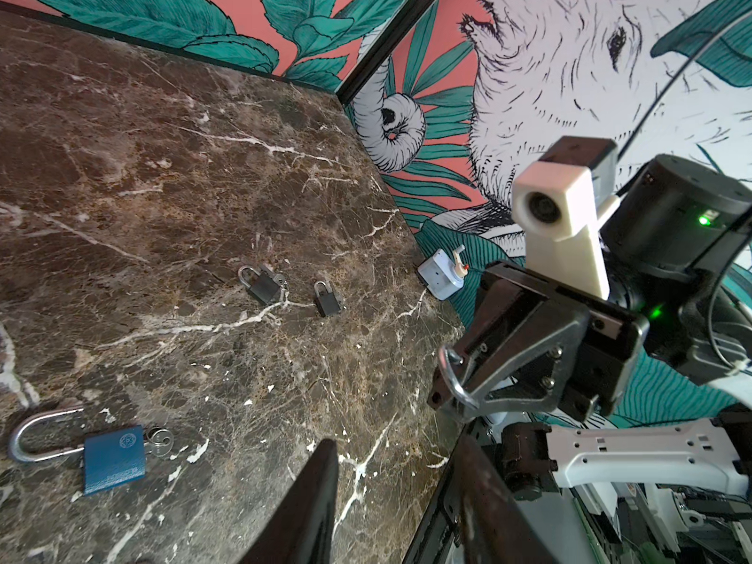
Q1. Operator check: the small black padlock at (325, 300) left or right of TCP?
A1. left

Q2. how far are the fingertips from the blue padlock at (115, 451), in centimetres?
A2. around 26.6 centimetres

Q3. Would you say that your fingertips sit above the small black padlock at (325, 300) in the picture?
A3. no

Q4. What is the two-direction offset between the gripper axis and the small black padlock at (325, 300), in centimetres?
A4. 9.2 centimetres left / 15.0 centimetres down

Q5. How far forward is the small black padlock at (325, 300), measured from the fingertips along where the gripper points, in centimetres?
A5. around 32.9 centimetres

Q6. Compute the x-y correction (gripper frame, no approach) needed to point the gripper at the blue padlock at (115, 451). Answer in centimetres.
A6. 20.8 centimetres left / 13.3 centimetres down

